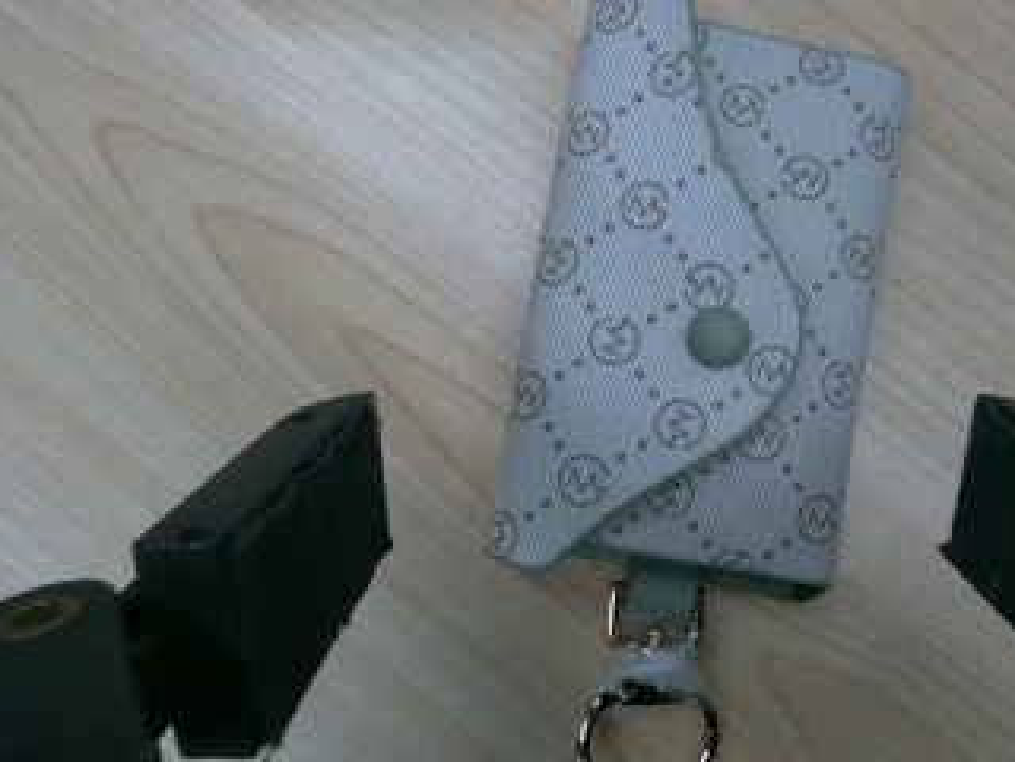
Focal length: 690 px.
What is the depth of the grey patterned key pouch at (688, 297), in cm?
12.6
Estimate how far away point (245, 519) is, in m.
0.064
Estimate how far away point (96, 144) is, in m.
0.143
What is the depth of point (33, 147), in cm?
14.2
